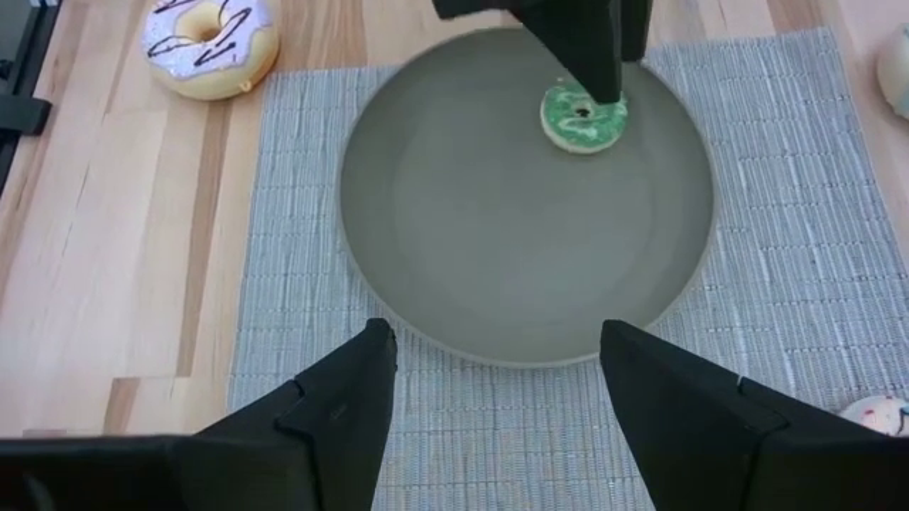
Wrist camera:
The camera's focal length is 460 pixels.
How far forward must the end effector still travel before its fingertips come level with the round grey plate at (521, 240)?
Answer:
0.144 meters.
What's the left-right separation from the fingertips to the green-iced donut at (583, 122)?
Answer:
0.060 meters right.
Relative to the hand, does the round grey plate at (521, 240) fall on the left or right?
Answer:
Right.
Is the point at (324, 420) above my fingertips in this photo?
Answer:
No.
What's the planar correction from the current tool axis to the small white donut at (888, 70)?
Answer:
0.240 meters right, 0.065 meters up.
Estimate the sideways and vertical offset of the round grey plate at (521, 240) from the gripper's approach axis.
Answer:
0.025 meters right, 0.024 meters down.
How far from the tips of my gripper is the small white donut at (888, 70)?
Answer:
0.314 meters.
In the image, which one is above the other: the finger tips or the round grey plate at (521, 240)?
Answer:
The round grey plate at (521, 240).
